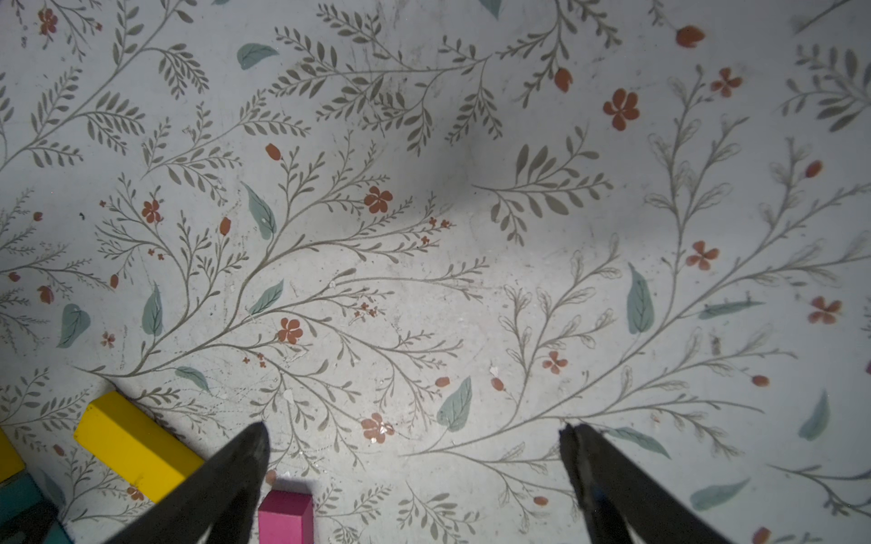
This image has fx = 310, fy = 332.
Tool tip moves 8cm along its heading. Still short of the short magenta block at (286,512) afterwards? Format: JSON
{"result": false}
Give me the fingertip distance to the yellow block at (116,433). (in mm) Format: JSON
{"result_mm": 212}
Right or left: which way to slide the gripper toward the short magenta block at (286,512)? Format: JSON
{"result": "left"}
